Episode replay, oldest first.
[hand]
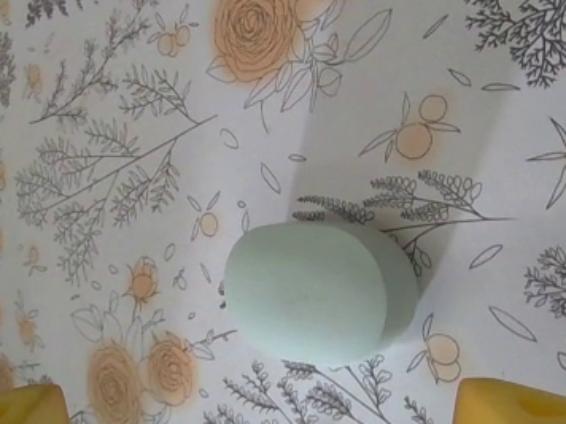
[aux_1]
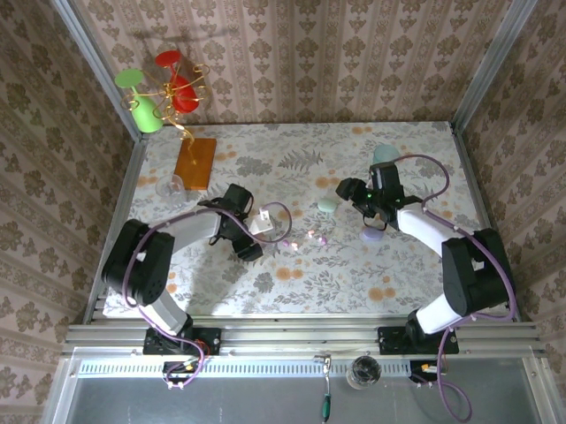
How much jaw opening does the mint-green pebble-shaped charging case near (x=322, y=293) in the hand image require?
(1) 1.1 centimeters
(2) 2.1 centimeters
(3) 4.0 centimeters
3
